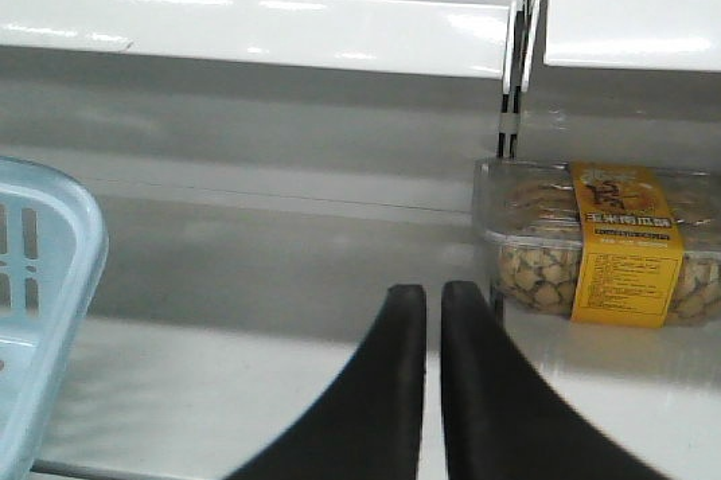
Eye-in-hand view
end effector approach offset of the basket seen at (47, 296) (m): 0.227
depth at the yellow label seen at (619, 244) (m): 0.496
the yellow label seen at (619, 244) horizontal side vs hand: right
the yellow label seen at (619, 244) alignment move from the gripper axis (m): right 0.147, then down 0.161
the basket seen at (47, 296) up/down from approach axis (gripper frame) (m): down 0.133
